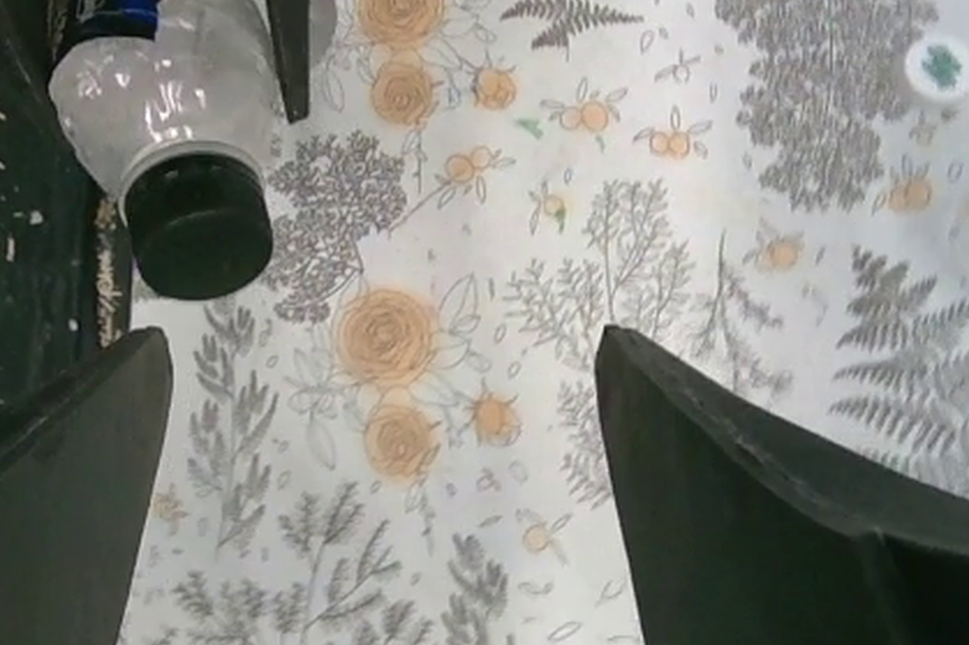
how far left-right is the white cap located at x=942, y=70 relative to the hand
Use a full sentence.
The sideways correction needed to align the end effector with the white cap located at x=942, y=70 is 22.1 centimetres to the right.
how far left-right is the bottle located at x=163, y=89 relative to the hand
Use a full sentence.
The sideways correction needed to align the end effector with the bottle located at x=163, y=89 is 4.9 centimetres to the left.
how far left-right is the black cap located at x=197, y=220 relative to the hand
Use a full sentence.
The sideways correction needed to align the end effector with the black cap located at x=197, y=220 is 3.8 centimetres to the left.
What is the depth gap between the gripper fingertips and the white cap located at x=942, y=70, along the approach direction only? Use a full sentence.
Ignoring sideways offset, the white cap located at x=942, y=70 is ahead of the fingertips along the gripper's axis by 20.2 centimetres.
